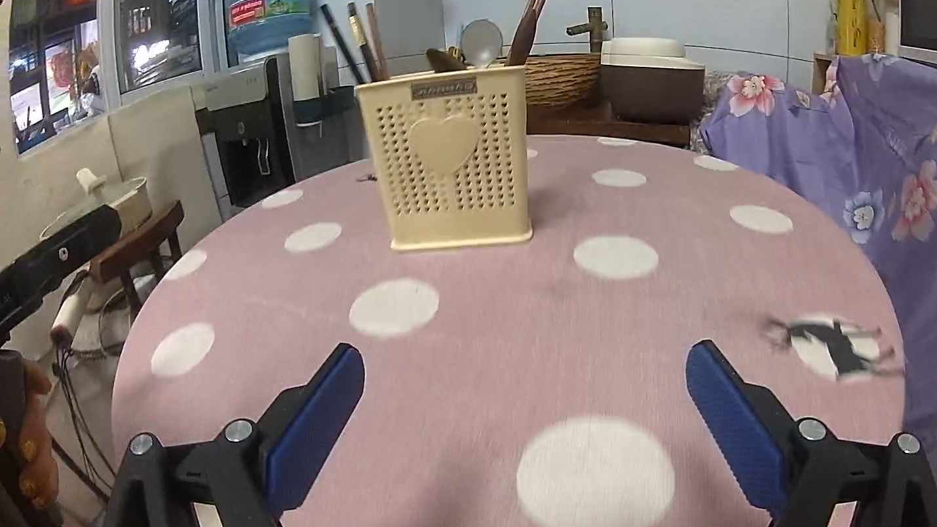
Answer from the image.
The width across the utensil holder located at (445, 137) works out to 12.9 cm.
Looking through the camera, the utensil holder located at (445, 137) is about 31.4 cm away.
